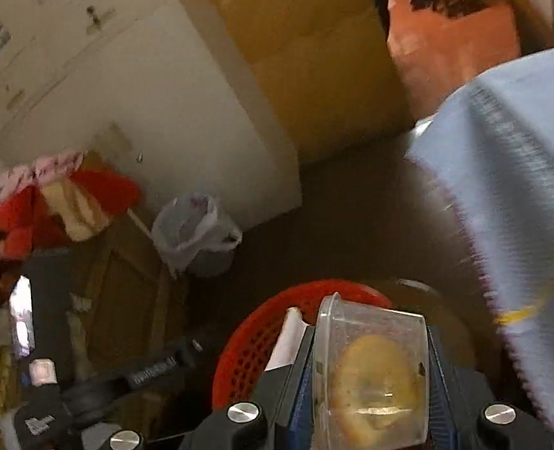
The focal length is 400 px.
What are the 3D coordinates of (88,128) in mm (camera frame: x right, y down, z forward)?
(-620, -303, 1155)

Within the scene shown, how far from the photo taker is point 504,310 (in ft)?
0.427

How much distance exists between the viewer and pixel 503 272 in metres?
0.136

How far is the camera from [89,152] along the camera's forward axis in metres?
1.185

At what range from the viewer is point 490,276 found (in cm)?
13.9

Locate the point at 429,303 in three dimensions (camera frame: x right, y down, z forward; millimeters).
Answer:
(212, 111, 523)

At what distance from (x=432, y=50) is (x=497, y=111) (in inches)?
94.23

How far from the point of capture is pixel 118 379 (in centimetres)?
19.6

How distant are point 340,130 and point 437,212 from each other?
0.645 metres

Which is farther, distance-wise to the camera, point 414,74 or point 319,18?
point 414,74

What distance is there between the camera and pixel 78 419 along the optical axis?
17.4 centimetres

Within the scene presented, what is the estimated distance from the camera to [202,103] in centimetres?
116.2

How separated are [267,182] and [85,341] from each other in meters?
0.799

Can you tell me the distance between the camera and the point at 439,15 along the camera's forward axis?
8.388 ft

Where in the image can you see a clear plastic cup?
(372,381)

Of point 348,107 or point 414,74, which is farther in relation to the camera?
point 414,74

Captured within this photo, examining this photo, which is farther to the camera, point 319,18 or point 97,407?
point 319,18

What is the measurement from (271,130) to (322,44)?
38.8 centimetres
